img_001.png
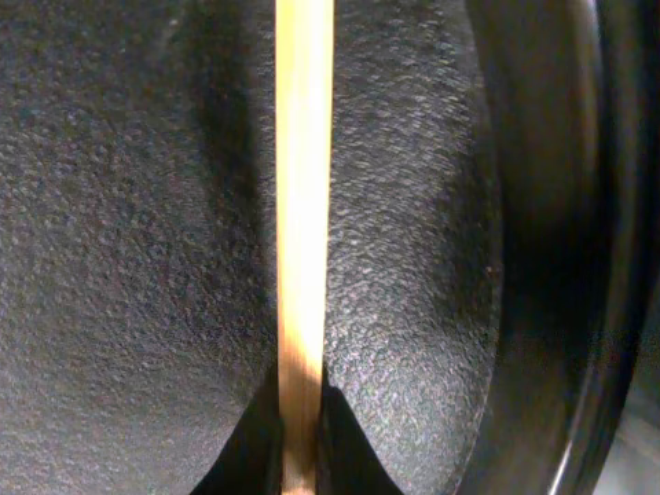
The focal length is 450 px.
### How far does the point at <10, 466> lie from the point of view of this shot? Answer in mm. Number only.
91

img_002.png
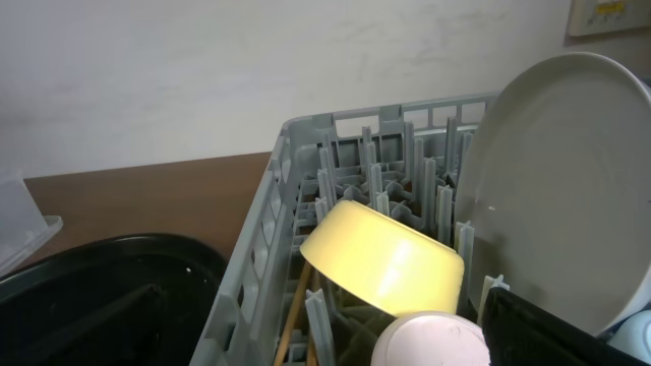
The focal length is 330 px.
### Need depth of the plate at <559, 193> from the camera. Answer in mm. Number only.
220

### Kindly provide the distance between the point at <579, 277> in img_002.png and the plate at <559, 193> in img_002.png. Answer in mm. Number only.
55

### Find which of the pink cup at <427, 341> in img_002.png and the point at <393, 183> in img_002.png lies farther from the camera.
point at <393, 183> in img_002.png

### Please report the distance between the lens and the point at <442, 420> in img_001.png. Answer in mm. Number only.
107

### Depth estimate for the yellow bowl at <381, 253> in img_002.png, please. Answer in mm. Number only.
194

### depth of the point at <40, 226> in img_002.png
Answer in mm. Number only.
483

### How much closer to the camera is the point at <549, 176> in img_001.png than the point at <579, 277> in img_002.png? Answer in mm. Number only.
108

